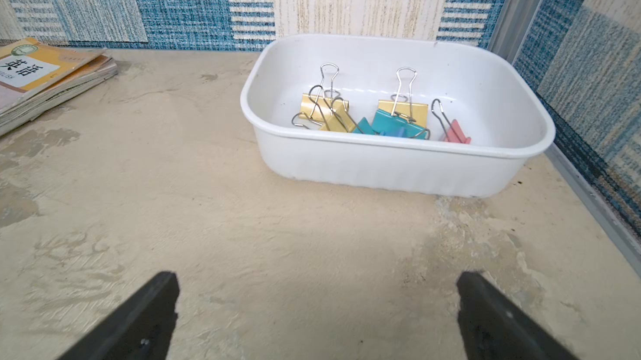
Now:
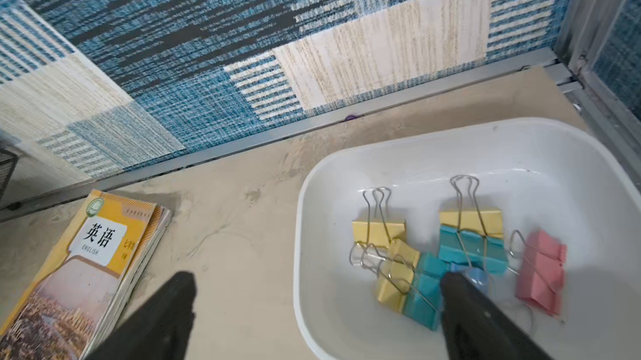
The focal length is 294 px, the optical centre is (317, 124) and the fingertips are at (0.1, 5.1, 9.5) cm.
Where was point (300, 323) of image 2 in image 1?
[243, 105]
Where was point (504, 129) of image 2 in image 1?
[443, 47]
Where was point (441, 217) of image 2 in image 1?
[379, 105]
